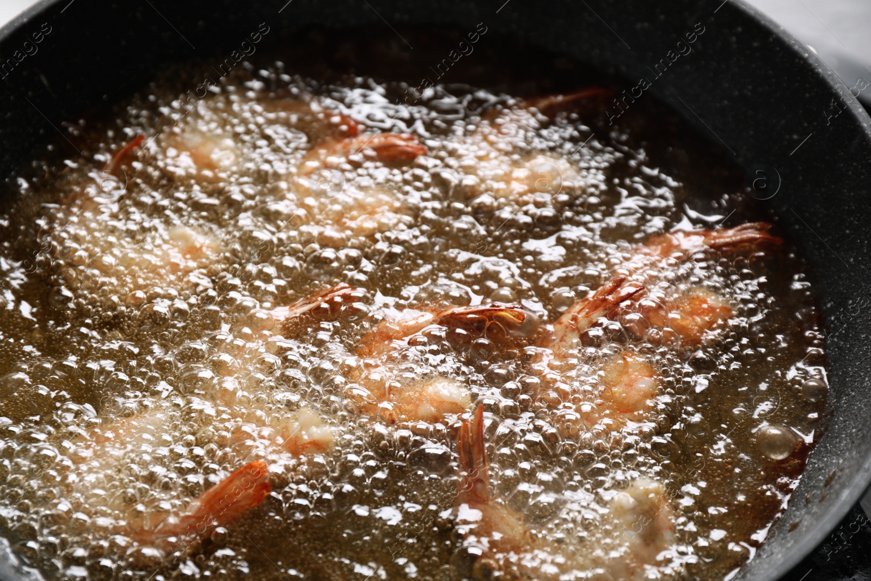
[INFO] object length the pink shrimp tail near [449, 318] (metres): 0.042
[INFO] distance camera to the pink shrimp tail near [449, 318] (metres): 0.271
